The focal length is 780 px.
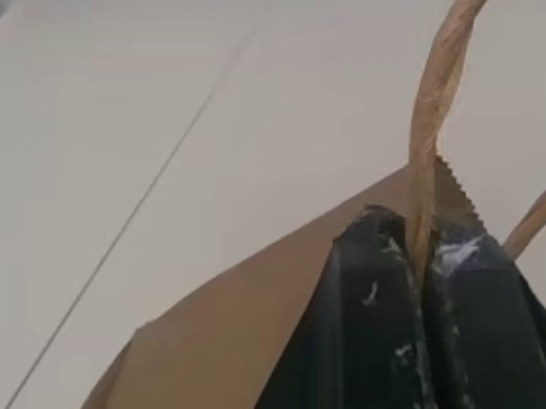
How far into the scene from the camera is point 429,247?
0.260 ft

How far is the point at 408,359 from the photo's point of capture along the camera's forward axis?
0.210ft

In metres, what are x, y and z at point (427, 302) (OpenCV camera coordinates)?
(0.015, 0.009, 0.074)

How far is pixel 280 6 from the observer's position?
0.639 m

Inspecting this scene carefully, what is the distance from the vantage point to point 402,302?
0.070 meters

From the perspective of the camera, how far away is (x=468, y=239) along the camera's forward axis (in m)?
0.077

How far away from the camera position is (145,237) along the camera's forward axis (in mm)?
439

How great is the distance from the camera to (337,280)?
0.073 meters

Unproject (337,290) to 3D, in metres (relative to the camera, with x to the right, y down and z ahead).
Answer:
(0.006, 0.008, 0.072)

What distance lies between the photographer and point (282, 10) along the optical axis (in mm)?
631

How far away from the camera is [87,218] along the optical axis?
18.21 inches
